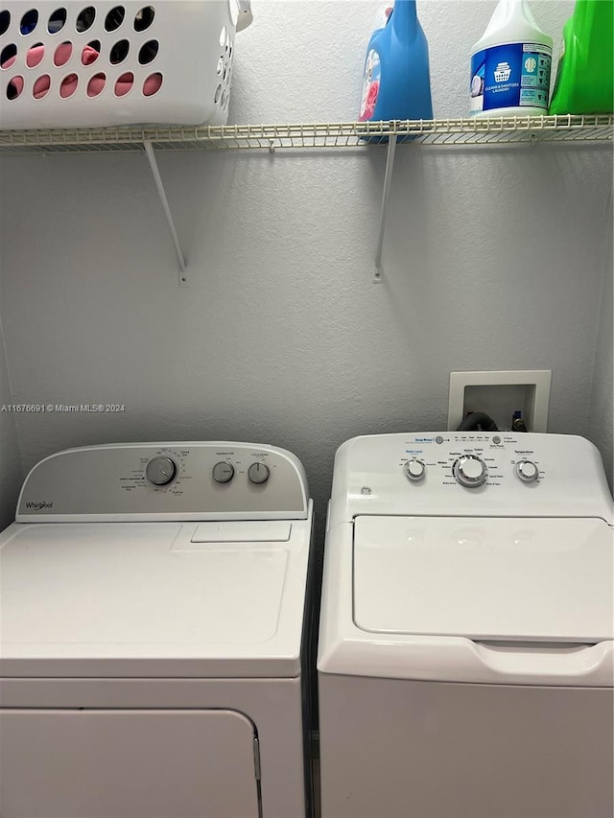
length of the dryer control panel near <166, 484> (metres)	0.6
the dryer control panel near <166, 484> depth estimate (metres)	1.7
